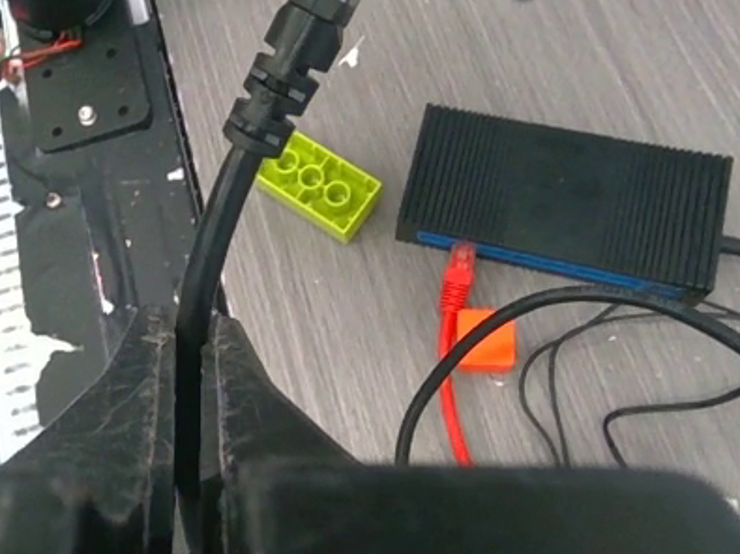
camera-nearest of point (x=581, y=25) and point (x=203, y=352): point (x=203, y=352)
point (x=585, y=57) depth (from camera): 18 inches
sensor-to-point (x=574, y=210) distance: 16 inches
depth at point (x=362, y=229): 17 inches
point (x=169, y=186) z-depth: 17 inches
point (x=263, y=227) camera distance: 17 inches
